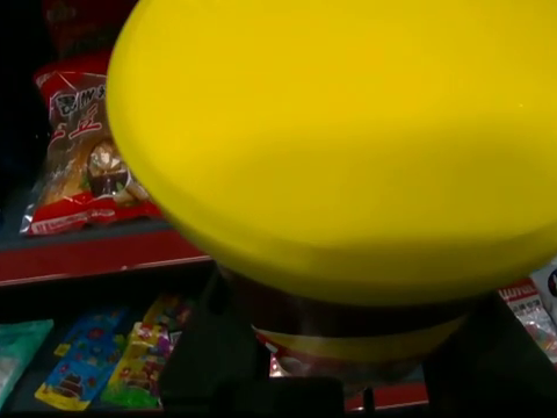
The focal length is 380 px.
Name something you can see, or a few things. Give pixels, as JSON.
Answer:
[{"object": "yellow-lidded can", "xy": [380, 138]}]

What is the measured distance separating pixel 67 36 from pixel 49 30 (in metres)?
0.037

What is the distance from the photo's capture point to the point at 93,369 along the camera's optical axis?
0.803 meters

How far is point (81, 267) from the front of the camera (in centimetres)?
45.7

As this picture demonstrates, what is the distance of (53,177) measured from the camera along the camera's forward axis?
0.490 metres

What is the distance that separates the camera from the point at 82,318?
0.894 m

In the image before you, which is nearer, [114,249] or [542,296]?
[114,249]

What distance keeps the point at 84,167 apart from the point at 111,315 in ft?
1.729

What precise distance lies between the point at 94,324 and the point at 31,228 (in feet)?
1.544

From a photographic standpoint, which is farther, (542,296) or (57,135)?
(542,296)

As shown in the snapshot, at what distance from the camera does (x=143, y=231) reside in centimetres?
43.8

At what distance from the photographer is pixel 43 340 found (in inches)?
34.59

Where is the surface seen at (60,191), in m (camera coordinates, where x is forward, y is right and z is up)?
(0.475, -0.260, 0.021)

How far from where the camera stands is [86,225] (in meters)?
0.468

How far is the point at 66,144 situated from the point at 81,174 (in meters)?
0.056

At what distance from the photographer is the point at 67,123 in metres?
0.509

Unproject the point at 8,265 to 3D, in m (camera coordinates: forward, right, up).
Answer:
(0.470, -0.316, -0.067)
